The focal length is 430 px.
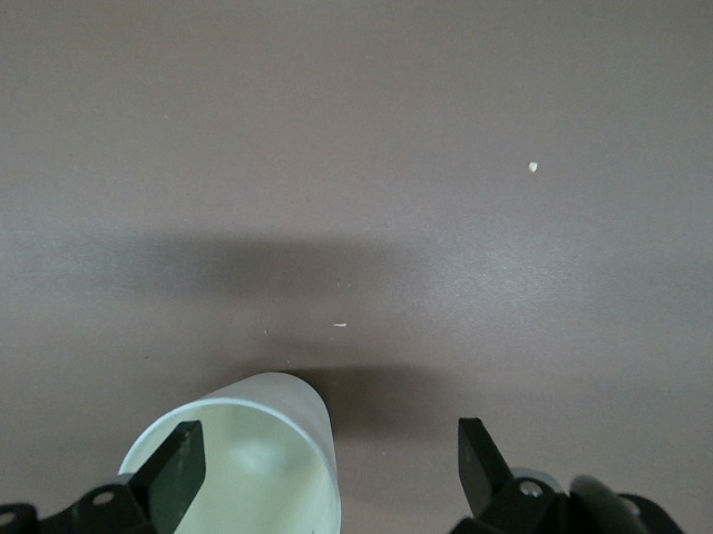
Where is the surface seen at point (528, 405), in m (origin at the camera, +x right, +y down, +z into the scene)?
(0.085, 0.069, 0.215)

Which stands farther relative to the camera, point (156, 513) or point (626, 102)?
point (626, 102)

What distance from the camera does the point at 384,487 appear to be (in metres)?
0.217

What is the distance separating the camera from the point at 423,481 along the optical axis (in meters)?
0.217

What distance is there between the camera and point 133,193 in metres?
0.225

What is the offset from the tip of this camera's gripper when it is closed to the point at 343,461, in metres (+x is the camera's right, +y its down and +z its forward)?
(0.003, 0.038, 0.055)

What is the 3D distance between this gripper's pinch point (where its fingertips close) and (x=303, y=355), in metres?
0.061

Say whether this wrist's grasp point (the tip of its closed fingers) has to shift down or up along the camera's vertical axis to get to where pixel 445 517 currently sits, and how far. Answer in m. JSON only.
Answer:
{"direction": "down", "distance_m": 0.066}

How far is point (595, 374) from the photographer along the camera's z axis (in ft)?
0.700

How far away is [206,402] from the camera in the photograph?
147 mm

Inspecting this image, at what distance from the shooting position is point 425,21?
21.9 centimetres

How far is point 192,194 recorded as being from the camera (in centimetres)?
22.3

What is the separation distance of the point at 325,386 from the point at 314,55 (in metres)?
0.171

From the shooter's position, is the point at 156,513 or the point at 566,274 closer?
the point at 156,513

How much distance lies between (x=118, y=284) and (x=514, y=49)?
237 mm

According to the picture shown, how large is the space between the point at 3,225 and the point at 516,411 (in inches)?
11.21

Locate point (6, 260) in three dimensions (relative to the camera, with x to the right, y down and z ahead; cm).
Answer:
(-18.8, -0.4, 22.8)

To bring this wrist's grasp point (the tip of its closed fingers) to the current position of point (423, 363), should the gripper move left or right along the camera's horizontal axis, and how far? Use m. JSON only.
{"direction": "right", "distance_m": 0.043}

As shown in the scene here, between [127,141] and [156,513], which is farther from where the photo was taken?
[127,141]

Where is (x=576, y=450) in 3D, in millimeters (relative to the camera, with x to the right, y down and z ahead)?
(108, 91, 213)

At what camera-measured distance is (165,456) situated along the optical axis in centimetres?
12.3

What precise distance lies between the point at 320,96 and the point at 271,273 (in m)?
0.094

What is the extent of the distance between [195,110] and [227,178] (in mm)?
40

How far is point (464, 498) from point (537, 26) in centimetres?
24.2

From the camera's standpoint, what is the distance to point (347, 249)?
219 mm
